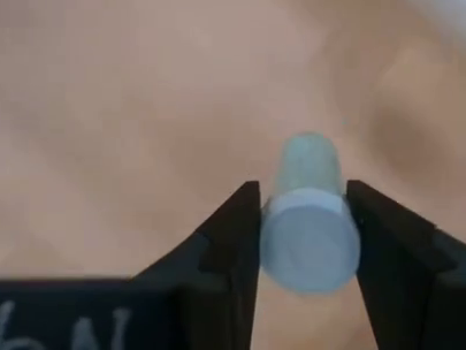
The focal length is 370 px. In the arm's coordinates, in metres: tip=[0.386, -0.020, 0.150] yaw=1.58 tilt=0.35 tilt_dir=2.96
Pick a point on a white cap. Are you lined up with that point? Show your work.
White cap: at (311, 237)
Where the gripper would land: (307, 207)
Offset right in the picture ≈ -0.003 m
Offset up in the picture ≈ -0.003 m
Picture right, in the arm's axes = (cos(yaw), sin(yaw)) = (cos(1.58), sin(1.58)) = (-0.009, 1.000)
Picture up, in the arm's axes = (-sin(yaw), cos(yaw)) = (-1.000, -0.009)
Move = offset right × picture right + offset up × picture up = -0.003 × (-0.009, 1.000) + (-0.003) × (-1.000, -0.009) = (0.003, -0.003) m
Goal = tip + move = (0.386, -0.020) + (0.003, -0.003) = (0.389, -0.023) m
Distance to move = √(0.003² + (-0.003)²) = 0.004 m
Lined up (within 0.02 m)? 0.004 < 0.02, so yes
